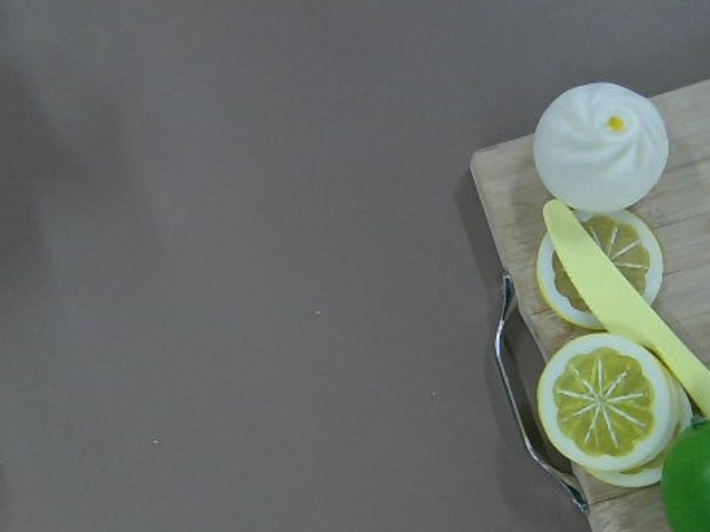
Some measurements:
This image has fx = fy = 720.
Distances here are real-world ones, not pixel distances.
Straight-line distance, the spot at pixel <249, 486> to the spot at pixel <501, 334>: fourteen centimetres.
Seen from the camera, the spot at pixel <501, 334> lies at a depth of thirty-five centimetres.
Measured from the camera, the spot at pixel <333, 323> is thirty-six centimetres away.
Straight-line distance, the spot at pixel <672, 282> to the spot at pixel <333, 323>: sixteen centimetres.
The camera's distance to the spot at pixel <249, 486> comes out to thirty-four centimetres.
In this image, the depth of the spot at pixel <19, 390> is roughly thirty-six centimetres.
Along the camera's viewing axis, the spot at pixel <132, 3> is forty centimetres out.
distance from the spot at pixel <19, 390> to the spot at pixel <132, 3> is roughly twenty-one centimetres
